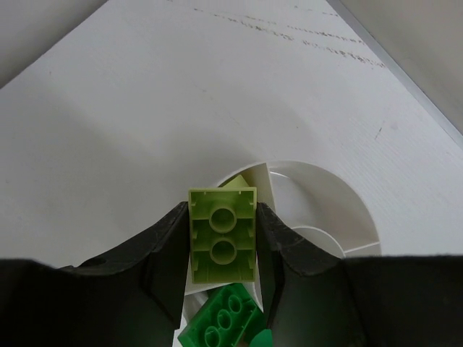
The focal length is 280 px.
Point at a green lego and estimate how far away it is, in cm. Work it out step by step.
Position in the image: (222, 212)
Edges: (222, 187), (222, 282)
Apparent size = 282 − 187 = 95 px
Actual size ≈ 4.7 cm
Depth = focal length × actual size ÷ apparent size = 280 × 4.7 ÷ 95 = 13.9 cm
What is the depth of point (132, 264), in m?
0.071
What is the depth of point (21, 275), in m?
0.035
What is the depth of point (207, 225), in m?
0.140
